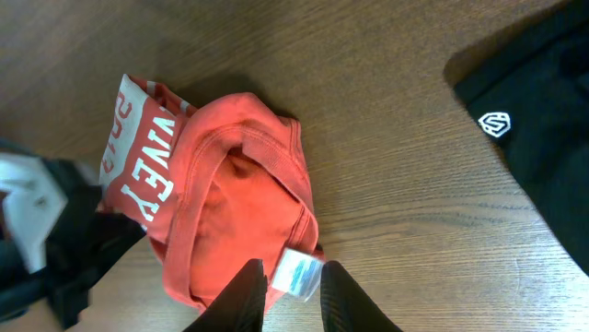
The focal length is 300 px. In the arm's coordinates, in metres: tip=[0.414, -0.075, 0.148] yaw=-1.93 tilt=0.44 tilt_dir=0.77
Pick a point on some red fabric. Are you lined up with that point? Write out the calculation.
Red fabric: at (232, 215)
Going straight down, the gripper lands at: (370, 166)
Gap right in the picture: about -0.091 m
Gap up in the picture: about -0.034 m
Picture right, in the arm's axes = (cos(yaw), sin(yaw)) = (cos(-1.93), sin(-1.93)) = (-0.352, -0.936)
Picture up, in the arm's axes = (-sin(yaw), cos(yaw)) = (0.936, -0.352)
Move = gap right * picture right + gap up * picture up = -0.091 * (-0.352, -0.936) + (-0.034) * (0.936, -0.352) = (0.000, 0.097) m
Goal = tip + move = (0.414, -0.075) + (0.000, 0.097) = (0.414, 0.022) m
Length of the move = sqrt(0.000^2 + 0.097^2) = 0.097 m
Lined up (within 0.02 m)? 0.097 >= 0.02, so no
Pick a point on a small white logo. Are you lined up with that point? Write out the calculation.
Small white logo: at (495, 121)
Going straight down, the gripper lands at: (370, 166)
Gap right in the picture: about 0.076 m
Gap up in the picture: about 0.040 m
Picture right, in the arm's axes = (cos(yaw), sin(yaw)) = (cos(-1.93), sin(-1.93)) = (-0.352, -0.936)
Picture up, in the arm's axes = (-sin(yaw), cos(yaw)) = (0.936, -0.352)
Move = gap right * picture right + gap up * picture up = 0.076 * (-0.352, -0.936) + 0.040 * (0.936, -0.352) = (0.011, -0.085) m
Goal = tip + move = (0.414, -0.075) + (0.011, -0.085) = (0.425, -0.160) m
Length of the move = sqrt(0.011^2 + (-0.085)^2) = 0.086 m
Lined up (within 0.02 m)? 0.086 >= 0.02, so no
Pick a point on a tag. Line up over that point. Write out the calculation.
Tag: at (297, 277)
Going straight down, the gripper lands at: (370, 166)
Gap right in the picture: about -0.045 m
Gap up in the picture: about -0.087 m
Picture right, in the arm's axes = (cos(yaw), sin(yaw)) = (cos(-1.93), sin(-1.93)) = (-0.352, -0.936)
Picture up, in the arm's axes = (-sin(yaw), cos(yaw)) = (0.936, -0.352)
Move = gap right * picture right + gap up * picture up = -0.045 * (-0.352, -0.936) + (-0.087) * (0.936, -0.352) = (-0.066, 0.073) m
Goal = tip + move = (0.414, -0.075) + (-0.066, 0.073) = (0.348, -0.002) m
Length of the move = sqrt((-0.066)^2 + 0.073^2) = 0.098 m
Lined up to begin with (within 0.02 m)? 0.098 >= 0.02, so no
